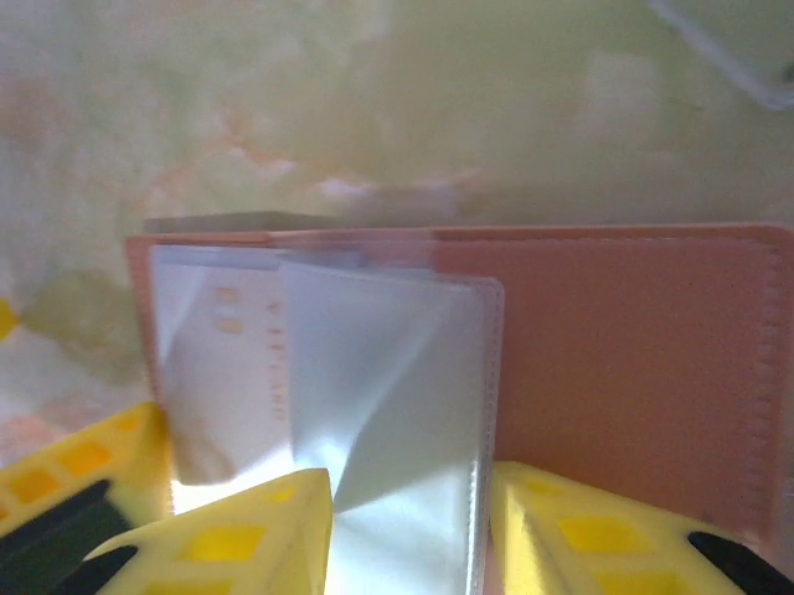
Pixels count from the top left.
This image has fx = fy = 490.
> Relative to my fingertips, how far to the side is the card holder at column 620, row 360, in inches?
About 1.5 inches to the right.
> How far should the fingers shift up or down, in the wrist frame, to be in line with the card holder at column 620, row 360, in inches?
Around 1.0 inches up, I think.
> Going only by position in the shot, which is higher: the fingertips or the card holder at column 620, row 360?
In the shot, the card holder at column 620, row 360 appears higher than the fingertips.
